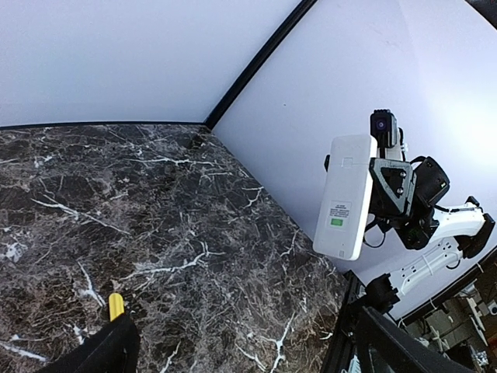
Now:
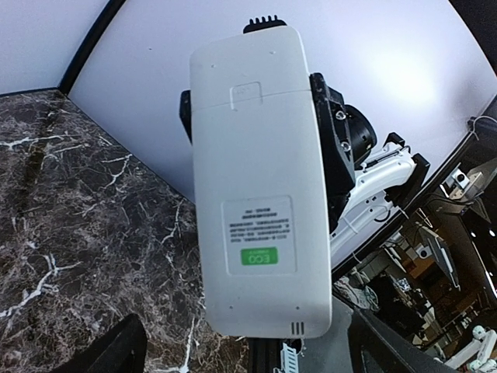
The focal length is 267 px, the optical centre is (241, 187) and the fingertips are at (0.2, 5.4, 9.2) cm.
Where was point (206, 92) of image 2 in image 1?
[335, 158]
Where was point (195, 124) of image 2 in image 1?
[329, 170]
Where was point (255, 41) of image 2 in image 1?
[354, 140]
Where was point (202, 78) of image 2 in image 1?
[334, 151]
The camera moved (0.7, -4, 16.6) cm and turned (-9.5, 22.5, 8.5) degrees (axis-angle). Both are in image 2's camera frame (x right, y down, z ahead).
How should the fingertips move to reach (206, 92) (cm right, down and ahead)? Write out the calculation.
Same point in image 1: (335, 158)
Lens distortion: too large to triangulate
Depth by eye ~ 11.4 cm
Right of the camera ~ -1.6 cm
Down from the camera ~ -4.2 cm
Offset = (right, down, depth) - fingertips = (-1.6, -4.2, 11.4) - (0.2, 5.4, 9.2) = (-1.8, -9.6, 2.2) cm
Is that point where the fingertips would close? no
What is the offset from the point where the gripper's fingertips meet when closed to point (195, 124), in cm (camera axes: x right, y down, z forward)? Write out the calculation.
Same point in image 1: (329, 170)
Lens distortion: too large to triangulate
Depth by eye ~ 11.4 cm
Right of the camera ~ -2.1 cm
Down from the camera ~ -2.8 cm
Offset = (right, down, depth) - fingertips = (-2.1, -2.8, 11.4) - (0.2, 5.4, 9.2) = (-2.3, -8.2, 2.2) cm
Is that point where the fingertips would close? no
